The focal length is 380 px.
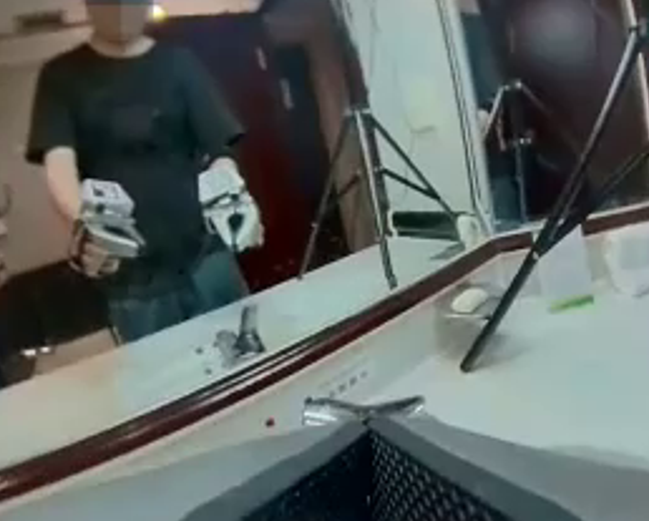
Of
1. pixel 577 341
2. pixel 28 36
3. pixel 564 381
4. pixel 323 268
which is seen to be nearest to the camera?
pixel 564 381

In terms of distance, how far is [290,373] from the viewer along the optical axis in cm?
42.3

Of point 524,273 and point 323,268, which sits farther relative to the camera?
point 323,268

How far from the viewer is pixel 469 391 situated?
0.471 metres

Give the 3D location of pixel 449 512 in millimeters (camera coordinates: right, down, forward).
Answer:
(27, 57, 75)

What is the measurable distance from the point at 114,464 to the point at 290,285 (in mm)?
760

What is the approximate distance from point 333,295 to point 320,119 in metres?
1.372

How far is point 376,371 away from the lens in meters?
0.500

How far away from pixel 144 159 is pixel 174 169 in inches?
3.26

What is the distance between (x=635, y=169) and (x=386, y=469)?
0.477 metres

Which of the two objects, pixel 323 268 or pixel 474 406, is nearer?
pixel 474 406

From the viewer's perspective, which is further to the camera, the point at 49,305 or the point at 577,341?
the point at 49,305

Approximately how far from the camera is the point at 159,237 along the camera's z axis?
3.155 feet

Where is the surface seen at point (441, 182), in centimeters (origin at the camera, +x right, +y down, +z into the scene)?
(33.3, -22.2, 103.1)

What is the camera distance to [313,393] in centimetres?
45.0

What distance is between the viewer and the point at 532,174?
83.5cm

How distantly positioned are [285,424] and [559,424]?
31.5cm

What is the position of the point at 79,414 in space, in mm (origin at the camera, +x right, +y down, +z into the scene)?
(-439, 277, 607)

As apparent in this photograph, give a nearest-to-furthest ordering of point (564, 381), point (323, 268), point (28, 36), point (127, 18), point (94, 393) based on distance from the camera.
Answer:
point (564, 381) < point (94, 393) < point (127, 18) < point (323, 268) < point (28, 36)

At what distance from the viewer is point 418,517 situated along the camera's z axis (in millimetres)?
84

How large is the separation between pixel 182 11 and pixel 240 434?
6.418 feet

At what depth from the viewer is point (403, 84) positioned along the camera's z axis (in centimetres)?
99.8

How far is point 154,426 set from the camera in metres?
0.350
